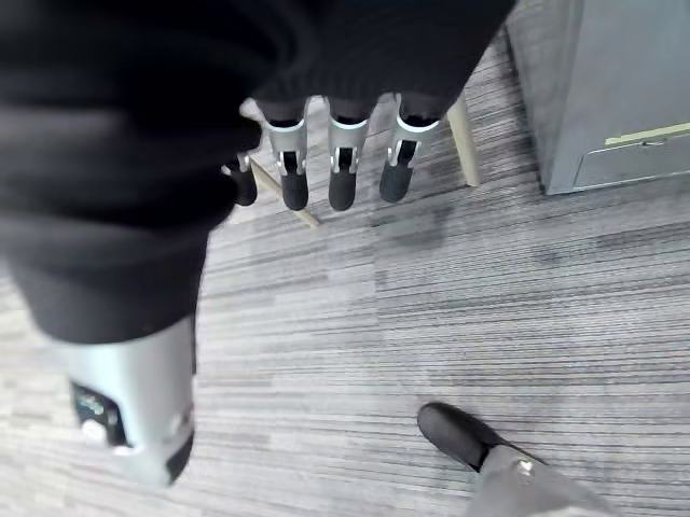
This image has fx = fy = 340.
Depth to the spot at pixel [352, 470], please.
58.0 cm
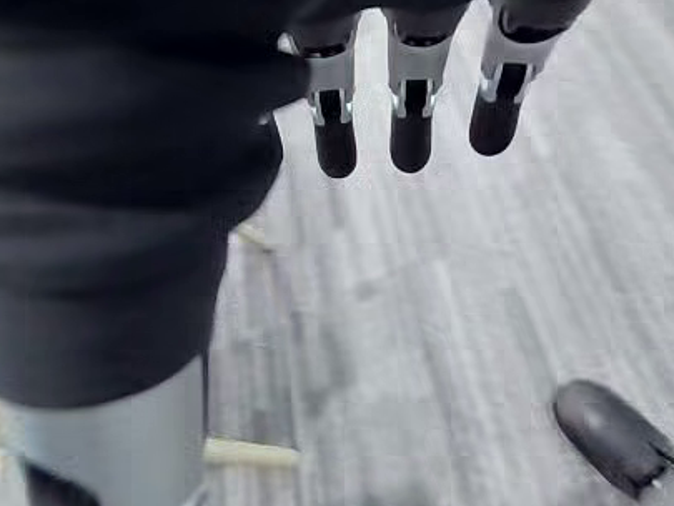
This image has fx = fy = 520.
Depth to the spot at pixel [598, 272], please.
64.6 cm
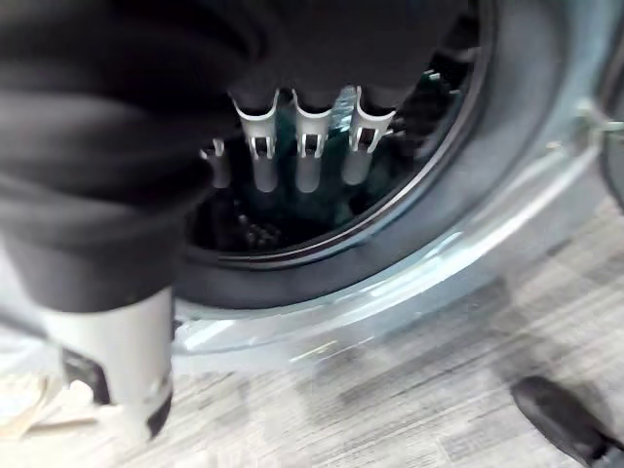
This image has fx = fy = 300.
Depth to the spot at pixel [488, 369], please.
52.5 cm
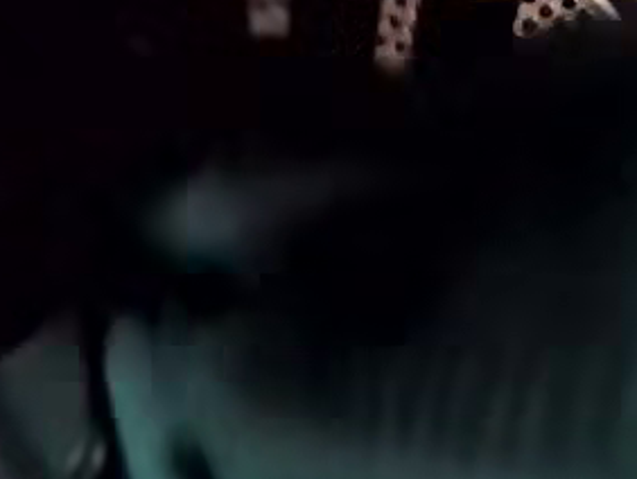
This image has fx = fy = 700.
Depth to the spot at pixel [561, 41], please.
9.0 cm
